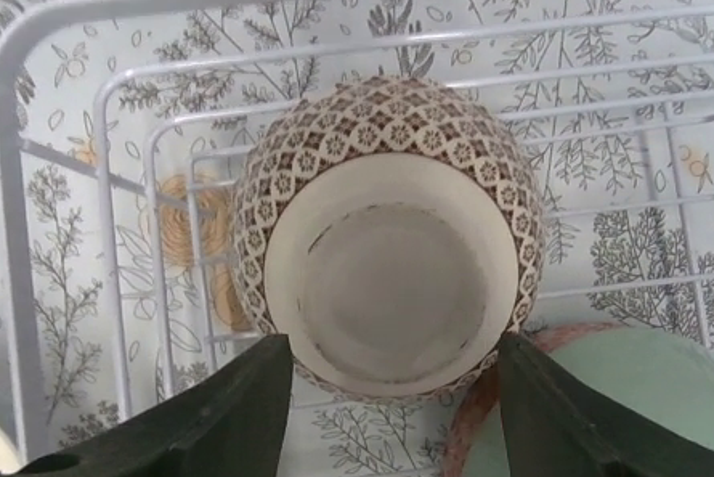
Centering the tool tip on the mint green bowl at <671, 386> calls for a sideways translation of 0.08 metres to the right.
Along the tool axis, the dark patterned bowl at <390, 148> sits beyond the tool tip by 0.06 metres.
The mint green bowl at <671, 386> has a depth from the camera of 0.19 metres.
